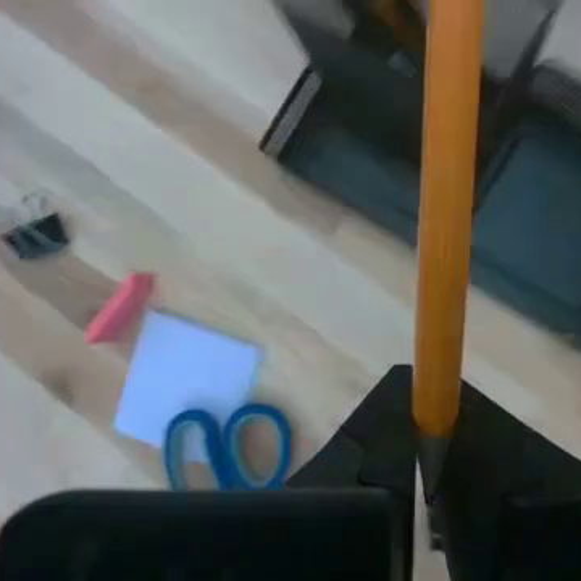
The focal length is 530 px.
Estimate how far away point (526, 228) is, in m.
0.291
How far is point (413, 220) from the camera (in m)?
0.295
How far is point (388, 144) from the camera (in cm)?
29.5
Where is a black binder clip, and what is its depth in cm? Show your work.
Location: (36, 239)
Opposite edges: (2, 239), (56, 213)
Span in pixels = √((56 - 2)² + (239 - 213)²) = 60 px
Real span ≈ 3.5 cm
Depth = focal length · real span / span in pixels = 530 · 3.5 / 60 = 30.9 cm
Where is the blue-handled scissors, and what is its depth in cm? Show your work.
Location: (229, 468)
Opposite edges: (163, 447), (289, 447)
Span in pixels = 289 - 163 = 126 px
Real span ≈ 7.2 cm
Depth = focal length · real span / span in pixels = 530 · 7.2 / 126 = 30.3 cm
